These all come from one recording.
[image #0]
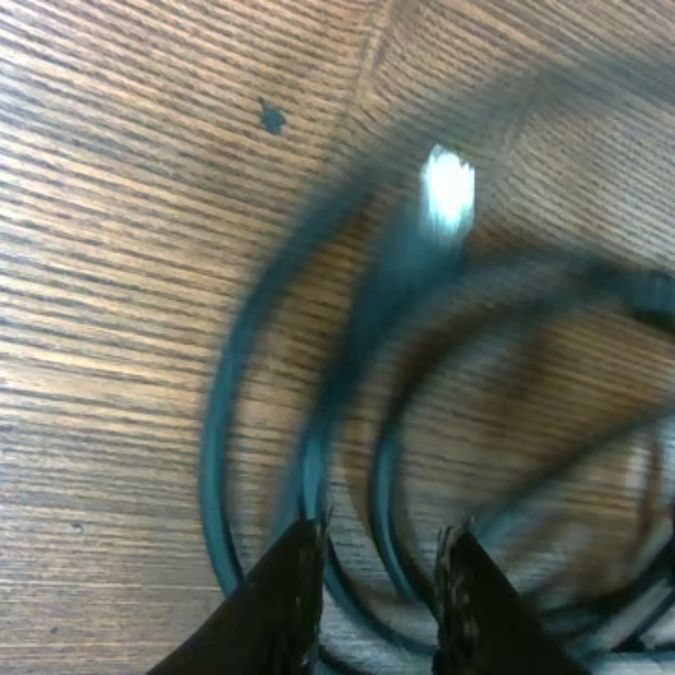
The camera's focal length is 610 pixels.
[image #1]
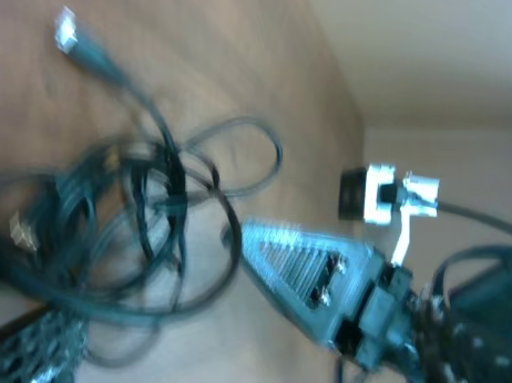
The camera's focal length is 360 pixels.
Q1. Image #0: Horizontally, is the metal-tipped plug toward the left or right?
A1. right

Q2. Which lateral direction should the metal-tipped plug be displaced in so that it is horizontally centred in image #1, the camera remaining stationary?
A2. right

